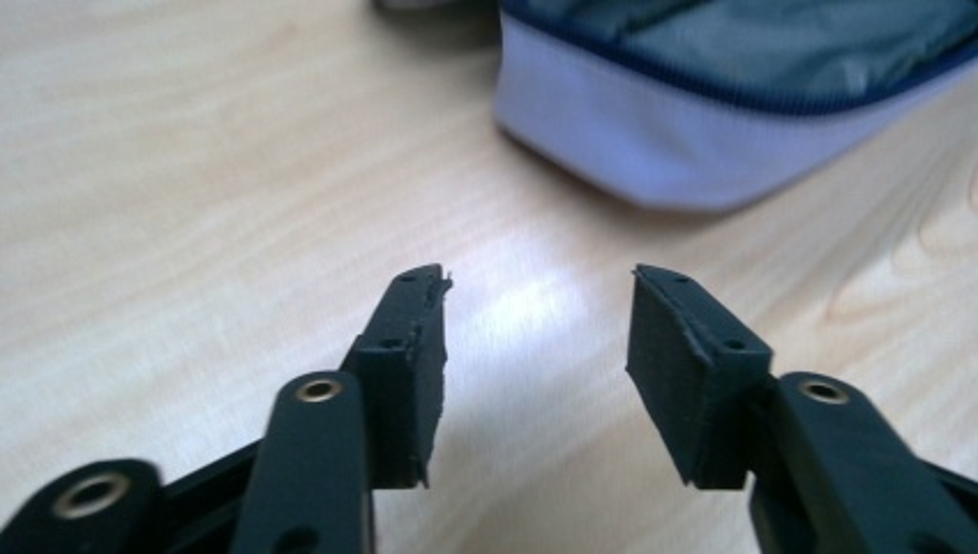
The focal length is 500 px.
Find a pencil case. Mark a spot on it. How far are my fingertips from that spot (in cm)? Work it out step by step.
Where the fingertips would meet: at (531, 310), depth ≈ 11.4 cm
Pencil case: at (690, 98), depth ≈ 11.7 cm
Forward = object depth − fingertip depth = 11.7 − 11.4 = 0.3 cm
Right of the fingertips ≈ 3.8 cm
Down from the fingertips ≈ -5.0 cm
Straight-line distance = √(forward² + right² + down²) = √(0.3² + 3.8² + (-5.0)²) = 6.3 cm
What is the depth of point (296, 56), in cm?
20.7
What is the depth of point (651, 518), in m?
0.11
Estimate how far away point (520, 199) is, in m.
0.16
